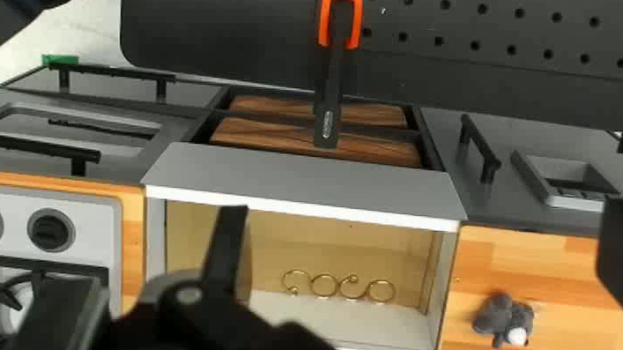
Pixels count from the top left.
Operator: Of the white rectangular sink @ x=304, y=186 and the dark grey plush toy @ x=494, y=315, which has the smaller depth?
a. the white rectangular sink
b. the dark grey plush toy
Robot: b
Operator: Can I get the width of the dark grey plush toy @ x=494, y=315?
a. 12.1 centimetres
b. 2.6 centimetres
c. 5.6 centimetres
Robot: c
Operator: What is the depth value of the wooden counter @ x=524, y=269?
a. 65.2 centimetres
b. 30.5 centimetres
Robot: a
